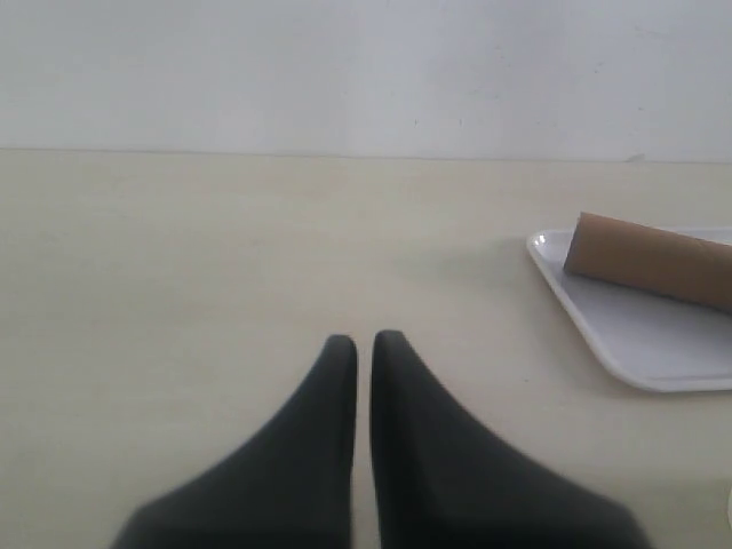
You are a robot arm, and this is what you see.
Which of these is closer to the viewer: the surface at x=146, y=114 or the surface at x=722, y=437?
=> In the depth comparison of the surface at x=146, y=114 and the surface at x=722, y=437, the closer one is the surface at x=722, y=437.
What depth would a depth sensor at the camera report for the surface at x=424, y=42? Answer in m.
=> The distance from the camera to the surface at x=424, y=42 is 0.614 meters.
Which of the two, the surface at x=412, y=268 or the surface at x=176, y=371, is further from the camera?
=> In this photo, of the surface at x=412, y=268 and the surface at x=176, y=371, the more distant one is the surface at x=412, y=268.
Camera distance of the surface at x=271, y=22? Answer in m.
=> The surface at x=271, y=22 lies at roughly 0.599 meters from the camera.
